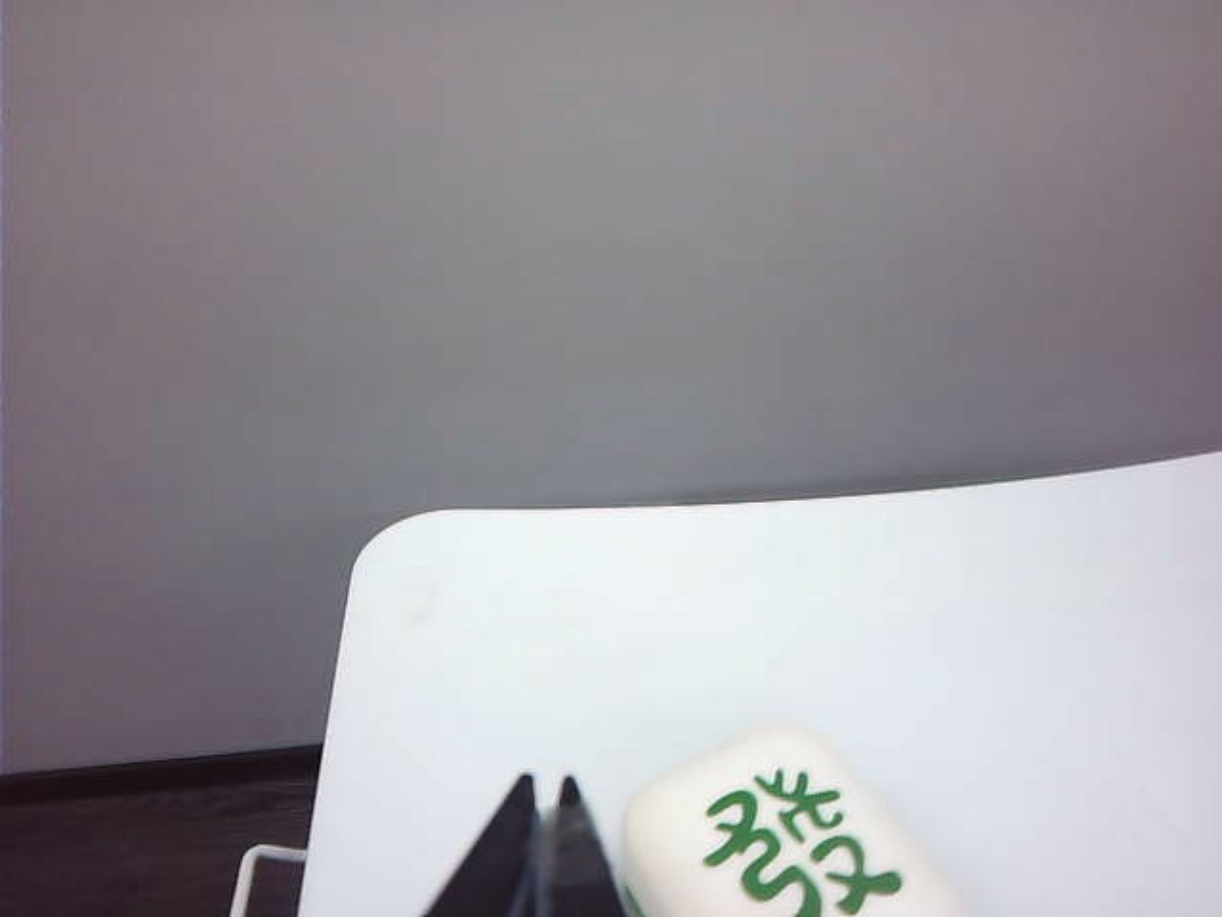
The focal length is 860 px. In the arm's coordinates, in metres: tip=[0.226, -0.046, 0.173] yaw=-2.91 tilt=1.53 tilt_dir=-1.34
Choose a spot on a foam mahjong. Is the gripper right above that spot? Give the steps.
Foam mahjong: at (793, 849)
Where the gripper would land: below the image
Error right in the image ≈ 0.052 m
Error up in the image ≈ 0.109 m
Image right, in the arm's axes = (cos(yaw), sin(yaw)) = (cos(-2.91), sin(-2.91)) = (-0.973, -0.230)
Image up, in the arm's axes = (-sin(yaw), cos(yaw)) = (0.230, -0.973)
Move = error right × image right + error up × image up = 0.052 × (-0.973, -0.230) + 0.109 × (0.230, -0.973) = (-0.026, -0.118) m
Target = tip + move = (0.226, -0.046) + (-0.026, -0.118) = (0.200, -0.164) m
Length of the move = √((-0.026)² + (-0.118)²) = 0.121 m
Lined up (within 0.02 m)? 0.121 ≥ 0.02, so no
